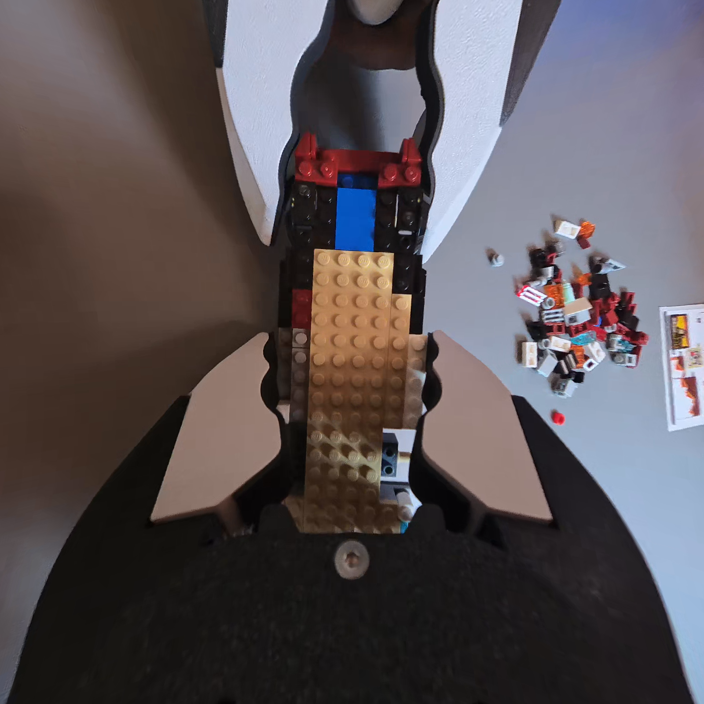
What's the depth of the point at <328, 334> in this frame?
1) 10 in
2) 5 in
2
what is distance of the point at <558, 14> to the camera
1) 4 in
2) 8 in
2
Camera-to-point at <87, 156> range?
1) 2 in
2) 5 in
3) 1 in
2
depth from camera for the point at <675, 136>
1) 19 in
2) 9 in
2
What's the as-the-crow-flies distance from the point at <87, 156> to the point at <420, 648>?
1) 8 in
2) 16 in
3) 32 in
1
